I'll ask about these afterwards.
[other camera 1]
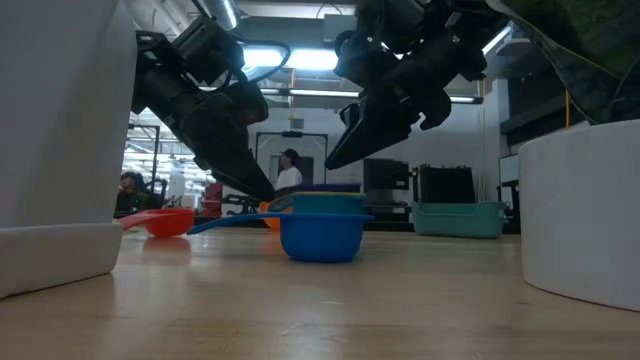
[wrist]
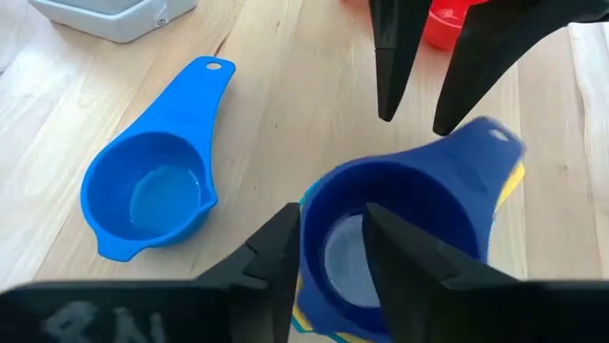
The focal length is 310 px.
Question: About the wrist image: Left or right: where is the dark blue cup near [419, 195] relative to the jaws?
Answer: Right, judging by the image.

